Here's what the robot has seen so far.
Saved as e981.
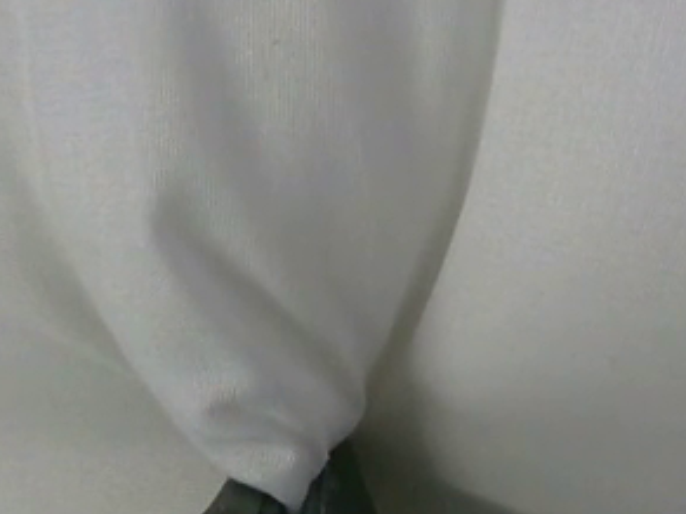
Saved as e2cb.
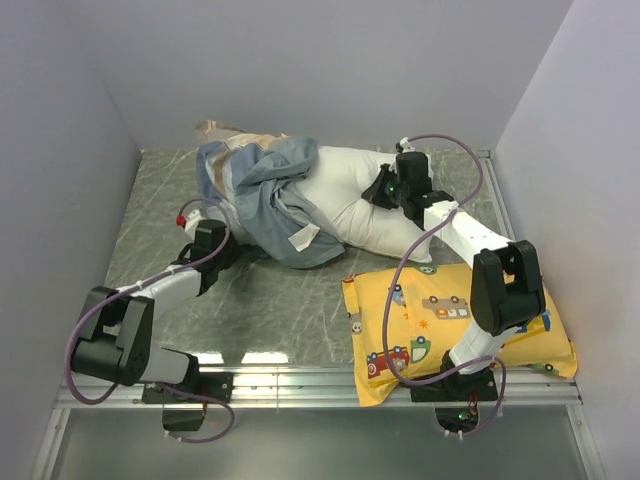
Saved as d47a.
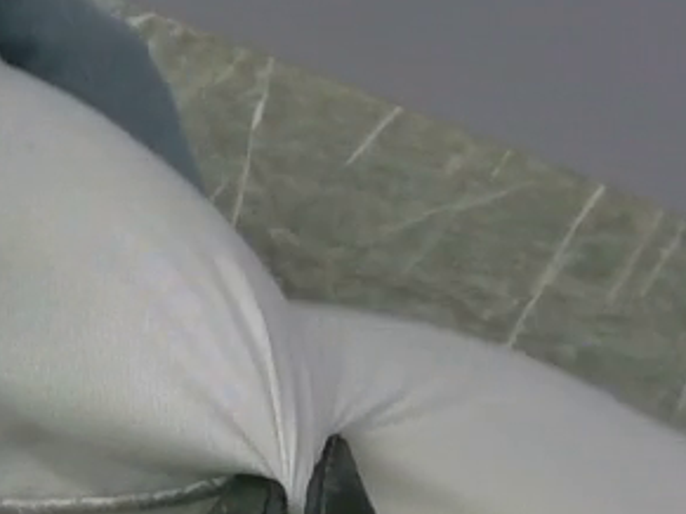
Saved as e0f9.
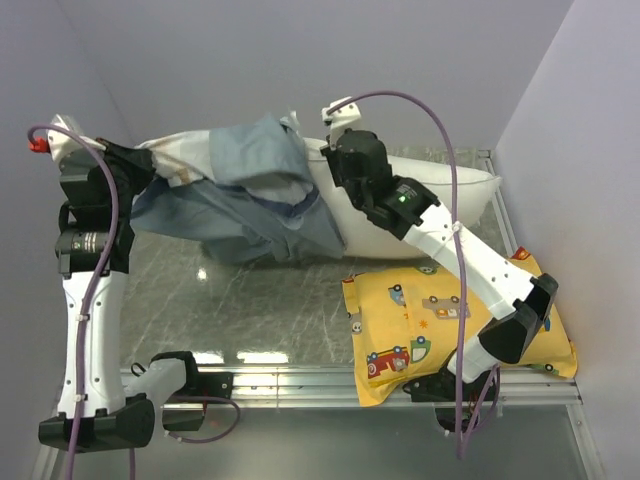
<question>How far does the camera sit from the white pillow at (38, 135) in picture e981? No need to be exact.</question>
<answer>0.13 m.</answer>
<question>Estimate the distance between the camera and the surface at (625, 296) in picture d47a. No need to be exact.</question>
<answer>0.60 m from the camera.</answer>
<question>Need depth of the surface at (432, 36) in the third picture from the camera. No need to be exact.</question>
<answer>The depth is 0.58 m.</answer>
